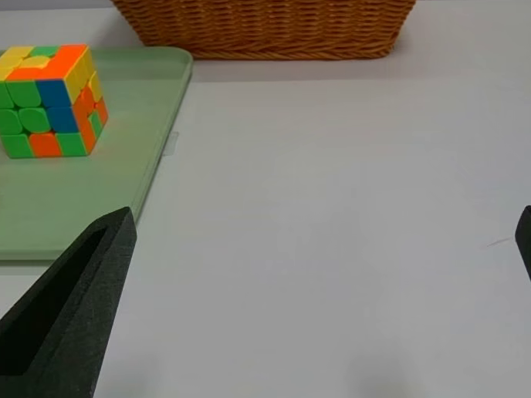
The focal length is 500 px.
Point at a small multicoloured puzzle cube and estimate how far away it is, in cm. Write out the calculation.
Position in the image: (38, 84)
Edges: (39, 46), (45, 157)
Apparent size = √((45 - 39)² + (157 - 46)²) = 111 px
Real size ≈ 7.2 cm
Distance = focal length × real size / apparent size = 500 × 7.2 / 111 = 32.4 cm
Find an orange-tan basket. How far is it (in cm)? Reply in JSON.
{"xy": [227, 11], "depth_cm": 41.4}
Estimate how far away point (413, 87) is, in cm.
40.4
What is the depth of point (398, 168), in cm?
31.9
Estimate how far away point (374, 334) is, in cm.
22.3
